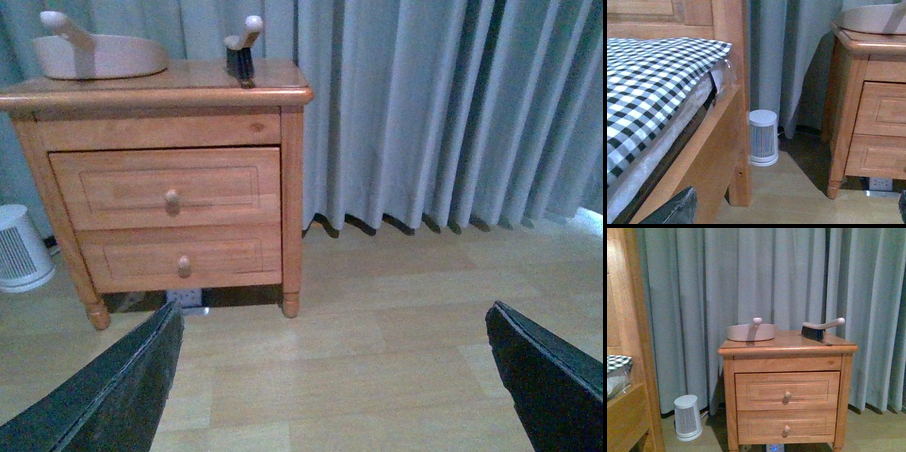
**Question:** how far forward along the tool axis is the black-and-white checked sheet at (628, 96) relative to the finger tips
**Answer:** about 0.167 m

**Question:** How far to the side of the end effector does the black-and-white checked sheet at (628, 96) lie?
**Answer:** 0.155 m to the left

